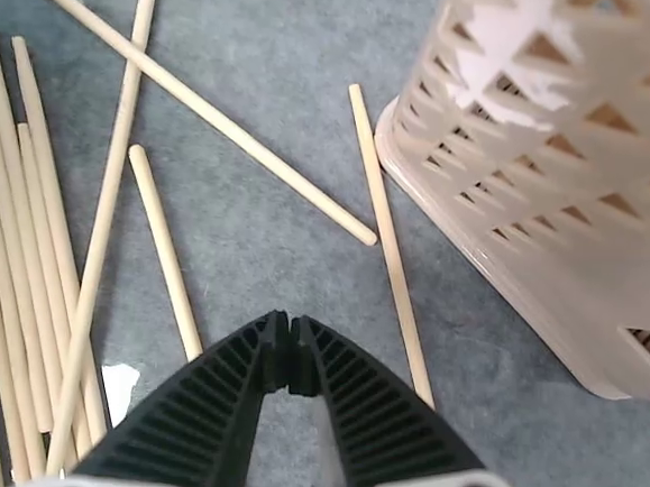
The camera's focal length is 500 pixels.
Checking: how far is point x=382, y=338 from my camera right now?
19.6 centimeters.
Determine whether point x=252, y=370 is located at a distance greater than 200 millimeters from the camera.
No.
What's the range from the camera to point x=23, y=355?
18.9 centimeters.
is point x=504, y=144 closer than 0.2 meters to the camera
Yes.
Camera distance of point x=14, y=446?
18.5 centimeters.
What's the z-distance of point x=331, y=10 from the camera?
20.7 centimeters.
